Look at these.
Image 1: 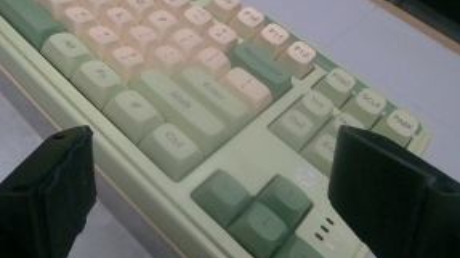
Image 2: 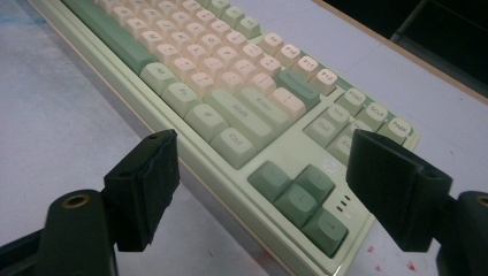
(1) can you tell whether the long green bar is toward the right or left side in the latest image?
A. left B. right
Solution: A
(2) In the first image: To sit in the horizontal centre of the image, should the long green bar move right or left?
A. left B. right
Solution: B
